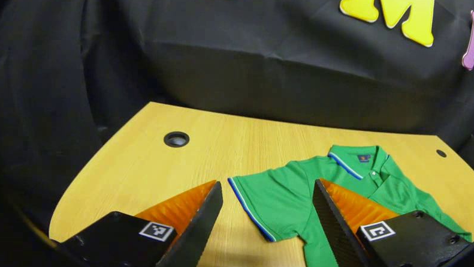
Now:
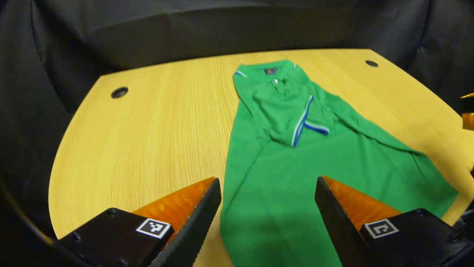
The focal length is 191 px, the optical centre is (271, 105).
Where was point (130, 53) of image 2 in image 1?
[197, 87]
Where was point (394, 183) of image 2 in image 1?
out of view
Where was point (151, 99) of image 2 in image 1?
[221, 165]
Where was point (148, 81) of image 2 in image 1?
[216, 135]
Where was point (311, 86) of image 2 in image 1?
[403, 182]
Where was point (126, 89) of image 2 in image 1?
[185, 137]
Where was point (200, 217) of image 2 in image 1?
on the gripper
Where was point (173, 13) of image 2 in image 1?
[270, 58]
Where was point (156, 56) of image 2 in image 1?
[229, 103]
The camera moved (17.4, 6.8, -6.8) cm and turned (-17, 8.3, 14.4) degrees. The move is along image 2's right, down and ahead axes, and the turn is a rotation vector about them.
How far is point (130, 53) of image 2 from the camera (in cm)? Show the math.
Same point in image 1: (197, 87)
Lens distortion: too large to triangulate
Depth: about 46.6 cm
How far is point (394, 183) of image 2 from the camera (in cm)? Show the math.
Same point in image 1: out of view, so can't triangulate
Depth: about 24.7 cm
